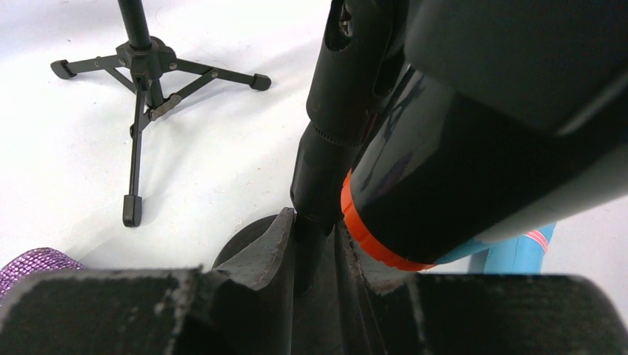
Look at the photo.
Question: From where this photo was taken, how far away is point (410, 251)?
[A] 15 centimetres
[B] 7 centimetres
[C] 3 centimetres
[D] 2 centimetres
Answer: B

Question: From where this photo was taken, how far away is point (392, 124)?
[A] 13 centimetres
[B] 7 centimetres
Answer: B

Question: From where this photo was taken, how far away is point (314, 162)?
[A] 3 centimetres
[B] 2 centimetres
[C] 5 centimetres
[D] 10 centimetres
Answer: D

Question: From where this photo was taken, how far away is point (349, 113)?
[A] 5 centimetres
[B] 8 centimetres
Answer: B

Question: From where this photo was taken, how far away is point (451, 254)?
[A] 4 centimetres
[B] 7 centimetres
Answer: B

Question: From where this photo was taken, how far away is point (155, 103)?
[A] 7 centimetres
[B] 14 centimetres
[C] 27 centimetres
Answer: C

